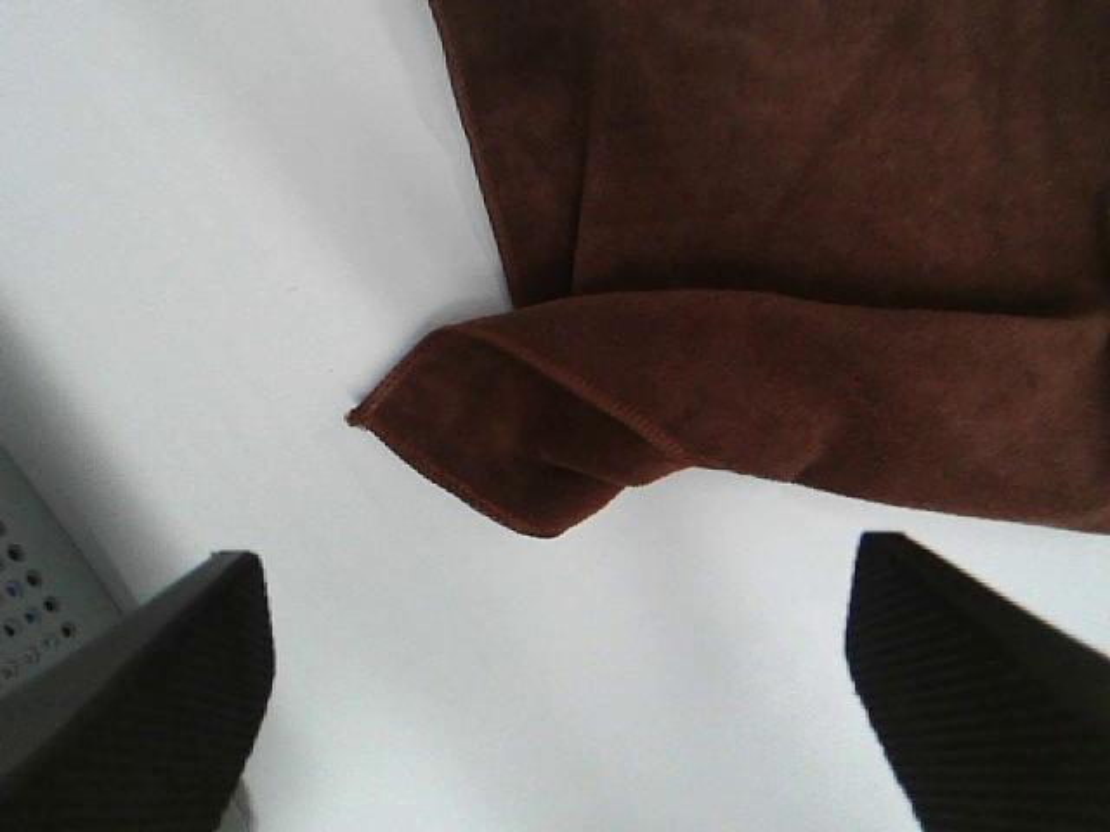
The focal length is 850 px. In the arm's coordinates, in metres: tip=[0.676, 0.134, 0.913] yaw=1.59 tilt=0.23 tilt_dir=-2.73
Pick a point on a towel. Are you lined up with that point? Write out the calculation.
Towel: at (571, 432)
Spot straight below the gripper: (584, 404)
Offset right in the image ≈ -0.004 m
Offset up in the image ≈ -0.012 m
Image right, in the arm's axes = (cos(yaw), sin(yaw)) = (cos(1.59), sin(1.59)) = (-0.019, 1.000)
Image up, in the arm's axes = (-sin(yaw), cos(yaw)) = (-1.000, -0.019)
Move = offset right × image right + offset up × image up = -0.004 × (-0.019, 1.000) + (-0.012) × (-1.000, -0.019) = (0.012, -0.004) m
Goal = tip + move = (0.676, 0.134) + (0.012, -0.004) = (0.688, 0.130) m
Length of the move = √(0.012² + (-0.004)²) = 0.013 m
Lined up (within 0.02 m)? 0.013 < 0.02, so yes
